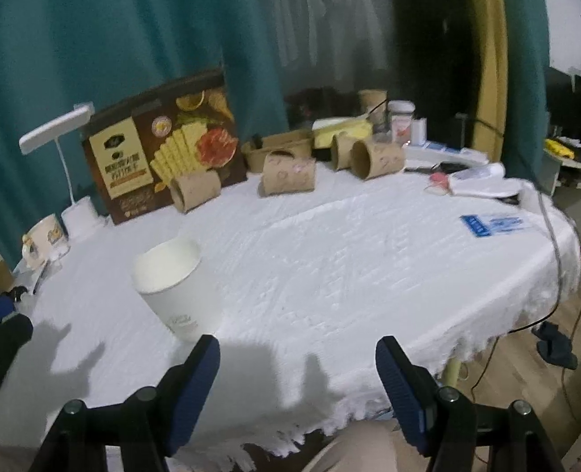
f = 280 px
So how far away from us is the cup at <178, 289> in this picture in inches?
8.1 inches
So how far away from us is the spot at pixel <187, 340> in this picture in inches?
9.7 inches
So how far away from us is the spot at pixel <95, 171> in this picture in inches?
18.8 inches
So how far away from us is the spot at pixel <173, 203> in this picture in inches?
22.2 inches
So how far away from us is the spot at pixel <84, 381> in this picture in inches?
8.2 inches
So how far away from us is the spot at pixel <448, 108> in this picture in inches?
35.6 inches
